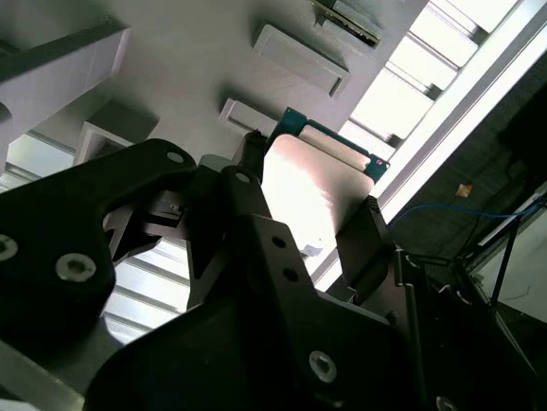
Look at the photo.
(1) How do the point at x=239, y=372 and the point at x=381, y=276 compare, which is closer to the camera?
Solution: point at x=239, y=372
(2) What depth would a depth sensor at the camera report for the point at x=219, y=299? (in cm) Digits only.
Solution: 7.9
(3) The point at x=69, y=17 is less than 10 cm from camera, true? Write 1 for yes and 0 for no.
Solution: 0
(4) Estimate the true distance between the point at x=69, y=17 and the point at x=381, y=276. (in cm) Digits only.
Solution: 21.8
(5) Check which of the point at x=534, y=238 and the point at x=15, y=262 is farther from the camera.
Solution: point at x=534, y=238
